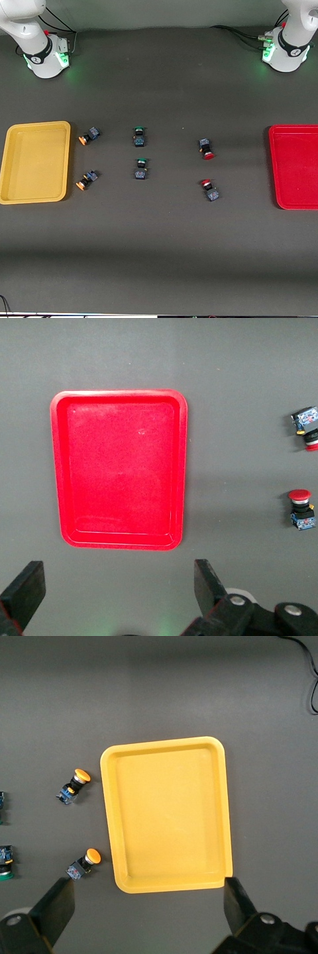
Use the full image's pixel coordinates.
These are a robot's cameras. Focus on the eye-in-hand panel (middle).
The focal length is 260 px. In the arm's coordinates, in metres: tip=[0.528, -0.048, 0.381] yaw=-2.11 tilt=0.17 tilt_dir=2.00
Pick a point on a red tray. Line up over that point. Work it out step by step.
Red tray: pixel (119, 469)
Going straight down, the gripper lands at: (149, 467)
Offset right in the picture: about -0.063 m
Offset up in the picture: about -0.004 m
Picture right, in the arm's axes = (cos(yaw), sin(yaw)) = (cos(-2.11), sin(-2.11)) = (-0.513, -0.858)
Picture up, in the arm's axes = (-sin(yaw), cos(yaw)) = (0.858, -0.513)
Move = offset right * picture right + offset up * picture up = -0.063 * (-0.513, -0.858) + (-0.004) * (0.858, -0.513) = (0.029, 0.056) m
Goal = tip + move = (0.528, -0.048) + (0.029, 0.056) = (0.557, 0.008) m
Length of the move = sqrt(0.029^2 + 0.056^2) = 0.063 m
Lined up to begin with (within 0.02 m)? 0.063 >= 0.02, so no
